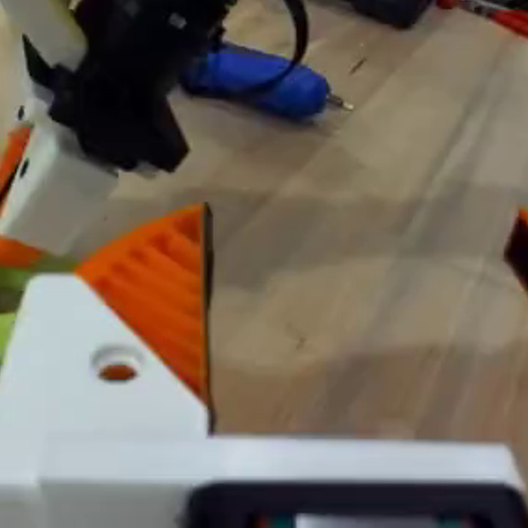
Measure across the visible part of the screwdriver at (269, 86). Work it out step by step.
Physical span ≈ 4.5 cm
Edge pixels: (263, 111), (277, 57)
Span in pixels = sqrt((277 - 263)^2 + (111 - 57)^2) = 56 px
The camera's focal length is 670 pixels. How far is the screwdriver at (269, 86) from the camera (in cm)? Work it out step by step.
Depth = focal length * physical span / span in pixels = 670 * 4.5 / 56 = 53.8 cm
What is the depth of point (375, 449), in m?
0.109
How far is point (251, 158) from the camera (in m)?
0.520
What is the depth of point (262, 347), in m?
0.370
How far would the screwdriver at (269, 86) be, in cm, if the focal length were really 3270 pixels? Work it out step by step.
Depth = focal length * physical span / span in pixels = 3270 * 4.5 / 56 = 262.8 cm
